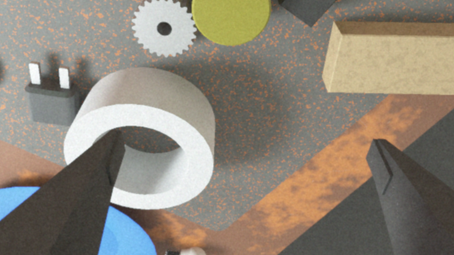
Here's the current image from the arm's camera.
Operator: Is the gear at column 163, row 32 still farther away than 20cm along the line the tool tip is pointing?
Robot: no
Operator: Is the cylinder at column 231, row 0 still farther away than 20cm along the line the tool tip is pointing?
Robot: no
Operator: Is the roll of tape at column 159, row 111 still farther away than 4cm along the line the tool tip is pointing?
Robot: yes
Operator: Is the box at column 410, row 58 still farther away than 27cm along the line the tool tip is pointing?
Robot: no
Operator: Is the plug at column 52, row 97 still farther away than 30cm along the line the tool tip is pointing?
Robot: no
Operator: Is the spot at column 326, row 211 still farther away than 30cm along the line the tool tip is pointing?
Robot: no
